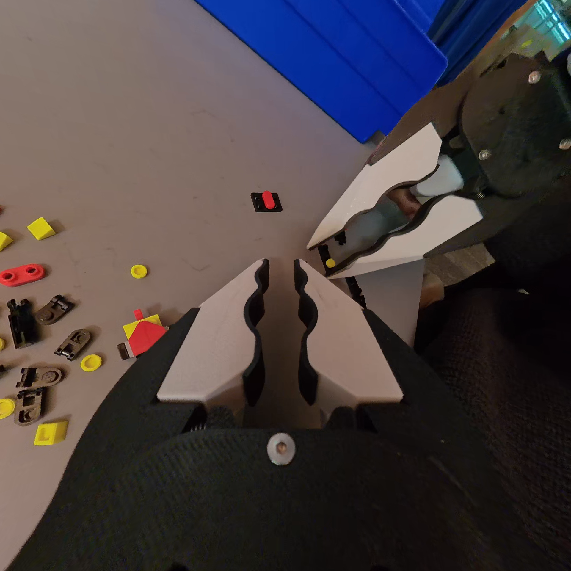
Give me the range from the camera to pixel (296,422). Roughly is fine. That's 6 inches.
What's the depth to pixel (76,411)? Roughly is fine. Close to 4 inches.
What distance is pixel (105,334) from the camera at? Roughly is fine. That's 5 inches.
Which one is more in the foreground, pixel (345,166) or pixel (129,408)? Going with pixel (129,408).
